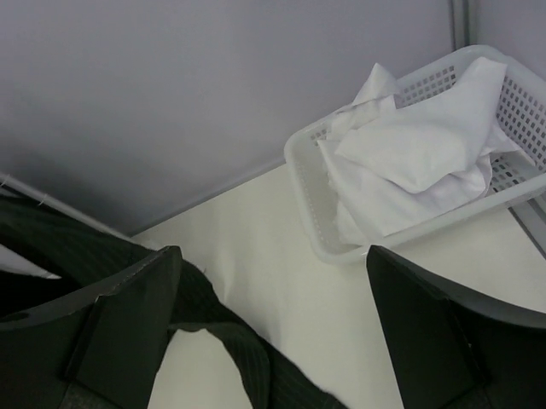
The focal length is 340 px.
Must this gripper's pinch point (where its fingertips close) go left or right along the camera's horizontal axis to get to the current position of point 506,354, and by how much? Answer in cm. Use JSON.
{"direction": "right", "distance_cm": 4.3}

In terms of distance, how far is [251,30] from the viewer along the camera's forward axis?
20.23 inches

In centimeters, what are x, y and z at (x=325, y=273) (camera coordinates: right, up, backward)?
(7.8, -10.4, -53.3)

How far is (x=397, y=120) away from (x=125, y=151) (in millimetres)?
510

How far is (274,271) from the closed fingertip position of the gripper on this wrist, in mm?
442

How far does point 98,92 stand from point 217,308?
1.357ft

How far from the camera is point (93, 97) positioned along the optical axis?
562 mm

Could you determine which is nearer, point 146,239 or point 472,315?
point 472,315

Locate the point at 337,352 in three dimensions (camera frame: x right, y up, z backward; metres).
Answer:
(0.084, -0.200, -0.461)

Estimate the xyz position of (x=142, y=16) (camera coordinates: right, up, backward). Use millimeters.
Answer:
(-194, 277, -477)

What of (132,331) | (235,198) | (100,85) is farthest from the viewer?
(235,198)

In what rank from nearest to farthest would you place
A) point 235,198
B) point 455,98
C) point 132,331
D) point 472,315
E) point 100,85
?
point 472,315, point 132,331, point 455,98, point 100,85, point 235,198

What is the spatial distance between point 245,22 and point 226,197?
0.36 metres

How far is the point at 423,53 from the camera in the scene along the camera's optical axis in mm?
583

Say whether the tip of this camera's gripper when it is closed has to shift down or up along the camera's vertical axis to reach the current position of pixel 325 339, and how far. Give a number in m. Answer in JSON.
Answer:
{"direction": "down", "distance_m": 0.169}

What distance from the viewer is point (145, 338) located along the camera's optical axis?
0.11 meters

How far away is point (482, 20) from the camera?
1.643ft

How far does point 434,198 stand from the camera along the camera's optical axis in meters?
0.40

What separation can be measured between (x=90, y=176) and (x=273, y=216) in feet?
1.31

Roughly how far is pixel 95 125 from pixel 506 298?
695mm

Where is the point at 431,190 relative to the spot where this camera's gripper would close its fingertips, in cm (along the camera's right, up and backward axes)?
(19.0, 4.1, -25.5)

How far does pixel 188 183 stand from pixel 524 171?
0.62m

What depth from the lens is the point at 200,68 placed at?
551mm

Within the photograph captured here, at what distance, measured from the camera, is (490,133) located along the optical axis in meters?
0.42

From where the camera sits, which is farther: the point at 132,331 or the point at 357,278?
the point at 357,278

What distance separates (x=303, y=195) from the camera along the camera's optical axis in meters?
0.50

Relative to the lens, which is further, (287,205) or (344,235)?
(287,205)
